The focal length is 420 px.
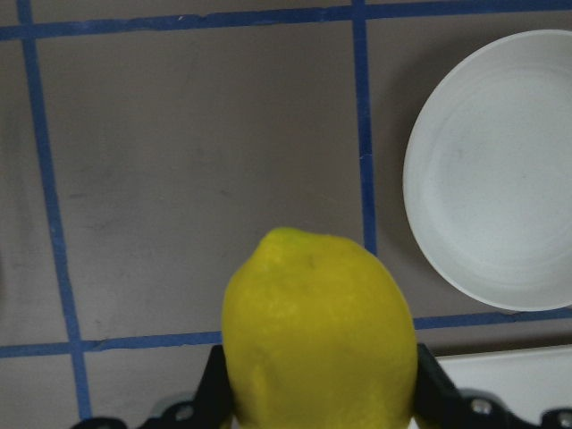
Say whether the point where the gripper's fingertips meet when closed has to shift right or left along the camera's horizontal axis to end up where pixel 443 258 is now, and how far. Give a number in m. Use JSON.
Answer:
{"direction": "right", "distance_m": 0.104}

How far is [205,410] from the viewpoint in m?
0.112

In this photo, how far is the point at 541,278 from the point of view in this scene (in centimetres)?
32.3

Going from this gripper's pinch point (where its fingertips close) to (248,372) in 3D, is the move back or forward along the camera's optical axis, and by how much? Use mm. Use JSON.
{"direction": "back", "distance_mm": 37}

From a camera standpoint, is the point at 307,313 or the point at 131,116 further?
the point at 131,116

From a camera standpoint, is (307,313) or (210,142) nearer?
(307,313)

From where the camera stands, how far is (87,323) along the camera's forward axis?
327 mm

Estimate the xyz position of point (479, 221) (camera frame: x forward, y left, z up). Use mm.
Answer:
(319, -147, -5)

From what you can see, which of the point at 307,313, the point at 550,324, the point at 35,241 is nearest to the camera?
the point at 307,313

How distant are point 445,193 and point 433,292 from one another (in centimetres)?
8.0

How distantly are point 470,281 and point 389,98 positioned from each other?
14.9cm

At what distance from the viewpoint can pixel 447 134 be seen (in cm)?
30.8

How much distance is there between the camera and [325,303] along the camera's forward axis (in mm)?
115

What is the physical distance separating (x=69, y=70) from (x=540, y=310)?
1.274 ft

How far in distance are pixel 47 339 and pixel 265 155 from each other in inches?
8.88

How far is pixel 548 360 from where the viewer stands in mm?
340

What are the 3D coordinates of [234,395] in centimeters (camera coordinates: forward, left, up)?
(13.3, 1.7, -5.8)

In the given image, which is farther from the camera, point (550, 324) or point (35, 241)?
point (550, 324)

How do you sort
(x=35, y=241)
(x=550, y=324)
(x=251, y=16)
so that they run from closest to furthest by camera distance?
1. (x=251, y=16)
2. (x=35, y=241)
3. (x=550, y=324)

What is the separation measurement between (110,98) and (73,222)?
97mm

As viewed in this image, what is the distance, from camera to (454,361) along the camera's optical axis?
33.6 centimetres

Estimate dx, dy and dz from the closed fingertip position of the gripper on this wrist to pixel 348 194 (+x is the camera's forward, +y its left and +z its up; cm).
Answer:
(15.7, -3.4, 7.3)

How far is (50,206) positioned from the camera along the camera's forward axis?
312 millimetres

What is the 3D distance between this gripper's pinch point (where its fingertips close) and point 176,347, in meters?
0.205

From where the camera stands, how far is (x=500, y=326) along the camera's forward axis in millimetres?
337

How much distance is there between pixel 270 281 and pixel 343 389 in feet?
0.117

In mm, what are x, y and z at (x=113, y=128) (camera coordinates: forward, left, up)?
(305, 127, 63)
